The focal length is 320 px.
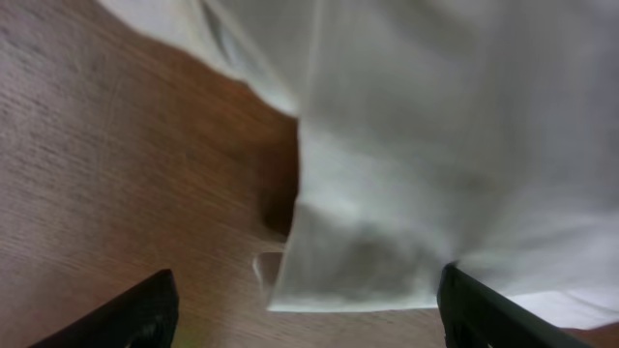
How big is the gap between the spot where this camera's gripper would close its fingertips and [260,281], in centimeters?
4.9

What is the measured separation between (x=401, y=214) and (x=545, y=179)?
0.161 ft

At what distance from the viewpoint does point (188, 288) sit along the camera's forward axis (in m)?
0.140

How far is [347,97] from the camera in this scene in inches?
3.62

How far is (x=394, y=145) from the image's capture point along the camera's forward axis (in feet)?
0.327

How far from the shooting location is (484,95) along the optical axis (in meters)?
0.092

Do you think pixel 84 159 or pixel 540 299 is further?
pixel 540 299

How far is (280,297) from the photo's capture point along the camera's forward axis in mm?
136

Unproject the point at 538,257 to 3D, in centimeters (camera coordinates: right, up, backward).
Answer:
(8.7, -3.2, -11.9)

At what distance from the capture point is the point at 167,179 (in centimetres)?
10.9

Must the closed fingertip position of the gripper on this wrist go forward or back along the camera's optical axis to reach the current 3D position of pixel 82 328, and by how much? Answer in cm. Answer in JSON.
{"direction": "back", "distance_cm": 3.4}

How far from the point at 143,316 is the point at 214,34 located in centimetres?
7.4

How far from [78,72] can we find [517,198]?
14.5 cm

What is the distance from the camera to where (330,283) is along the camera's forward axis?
12.9 cm

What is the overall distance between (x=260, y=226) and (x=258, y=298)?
4.4cm

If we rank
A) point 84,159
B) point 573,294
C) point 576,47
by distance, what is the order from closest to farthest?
point 576,47
point 84,159
point 573,294

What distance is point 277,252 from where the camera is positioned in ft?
0.421

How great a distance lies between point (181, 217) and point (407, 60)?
0.095 m

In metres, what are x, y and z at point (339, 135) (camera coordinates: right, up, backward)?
(0.009, 0.012, -0.098)

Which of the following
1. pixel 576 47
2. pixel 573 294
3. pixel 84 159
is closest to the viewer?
pixel 576 47

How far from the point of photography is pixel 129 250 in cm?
12.7

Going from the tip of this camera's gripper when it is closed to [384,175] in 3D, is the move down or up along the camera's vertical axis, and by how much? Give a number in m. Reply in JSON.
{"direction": "up", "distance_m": 0.034}

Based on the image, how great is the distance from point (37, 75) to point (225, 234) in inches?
3.02

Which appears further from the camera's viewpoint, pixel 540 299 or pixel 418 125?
pixel 540 299

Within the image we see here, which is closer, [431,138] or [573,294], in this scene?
[431,138]

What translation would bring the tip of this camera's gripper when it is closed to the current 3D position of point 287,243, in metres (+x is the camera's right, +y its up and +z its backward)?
(-0.008, 0.007, -0.029)

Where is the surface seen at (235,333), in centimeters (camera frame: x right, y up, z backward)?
(-3.8, -8.0, -15.8)
